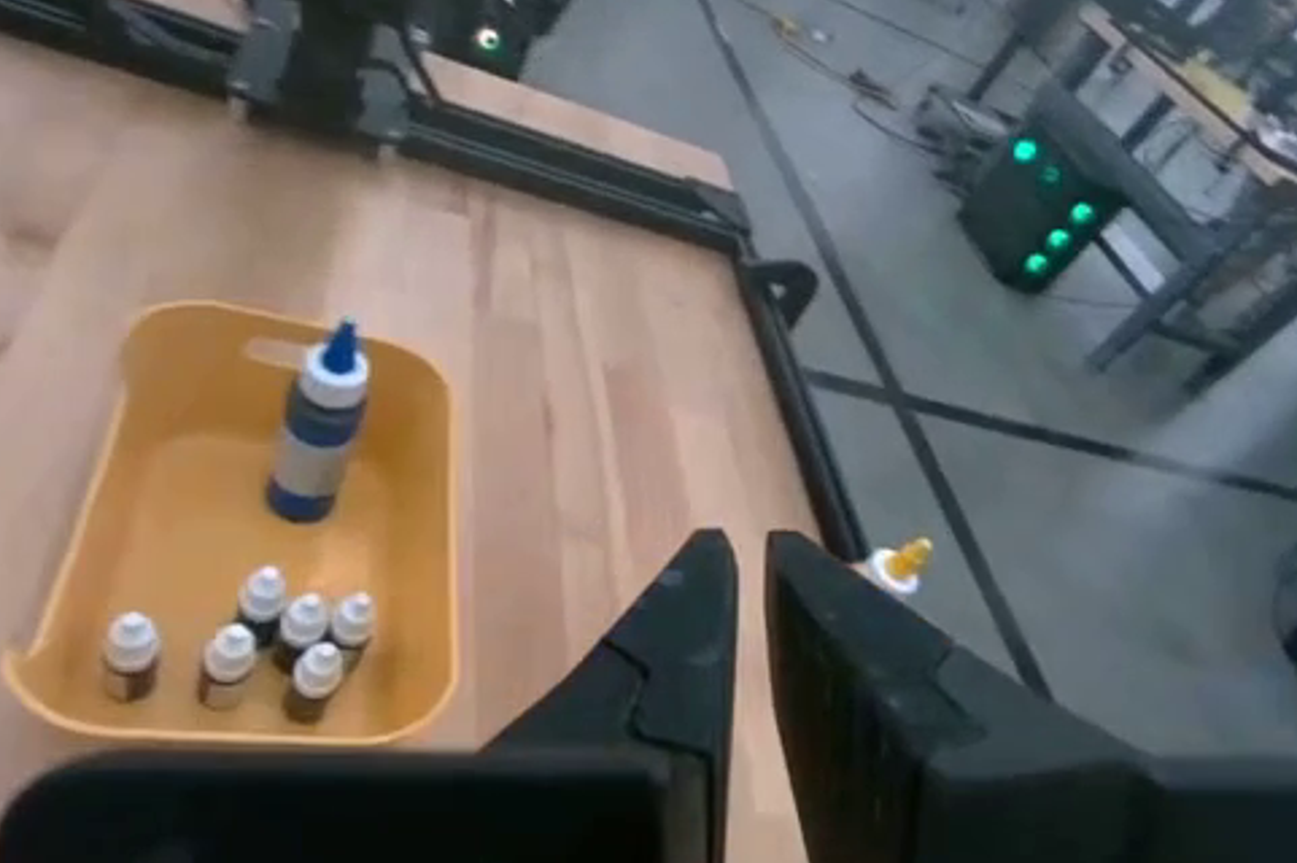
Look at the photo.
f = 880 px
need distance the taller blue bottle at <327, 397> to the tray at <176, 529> 99 millimeters
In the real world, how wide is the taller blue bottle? 31 millimeters
